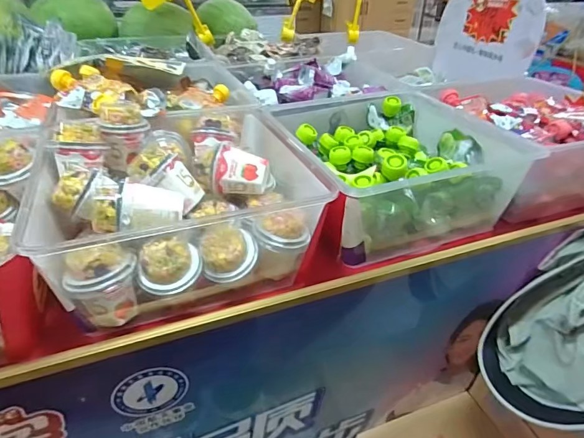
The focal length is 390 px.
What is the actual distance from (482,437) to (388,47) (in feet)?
3.52

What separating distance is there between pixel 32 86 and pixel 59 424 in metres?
0.69

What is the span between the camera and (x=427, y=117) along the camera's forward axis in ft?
2.31

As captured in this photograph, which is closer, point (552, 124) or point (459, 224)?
point (459, 224)

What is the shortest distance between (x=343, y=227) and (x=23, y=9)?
145.3 centimetres

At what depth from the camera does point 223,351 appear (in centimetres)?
94.3

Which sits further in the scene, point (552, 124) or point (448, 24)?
point (448, 24)

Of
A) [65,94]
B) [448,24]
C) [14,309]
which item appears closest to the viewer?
[14,309]

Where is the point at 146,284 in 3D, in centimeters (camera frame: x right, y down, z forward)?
(-15.1, 6.8, 40.1)

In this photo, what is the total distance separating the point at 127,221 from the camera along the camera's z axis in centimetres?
38.4

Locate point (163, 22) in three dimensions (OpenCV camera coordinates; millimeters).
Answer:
(-354, -541, 1070)

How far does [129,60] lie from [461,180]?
0.65 metres

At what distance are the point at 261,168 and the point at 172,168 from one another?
0.348ft

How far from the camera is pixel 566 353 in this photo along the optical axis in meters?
0.57

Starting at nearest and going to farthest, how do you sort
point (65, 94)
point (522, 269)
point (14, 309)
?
point (14, 309), point (65, 94), point (522, 269)

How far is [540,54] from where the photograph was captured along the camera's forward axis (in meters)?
1.72

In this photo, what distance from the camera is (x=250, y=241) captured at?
0.44m

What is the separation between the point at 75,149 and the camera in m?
0.46

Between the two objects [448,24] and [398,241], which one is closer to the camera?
[398,241]

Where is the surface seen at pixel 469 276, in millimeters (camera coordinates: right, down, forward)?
(330, 107, 720)

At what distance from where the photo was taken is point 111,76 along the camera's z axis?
73.9 cm

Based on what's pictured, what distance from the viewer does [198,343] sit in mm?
927

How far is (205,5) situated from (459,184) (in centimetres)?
106.1
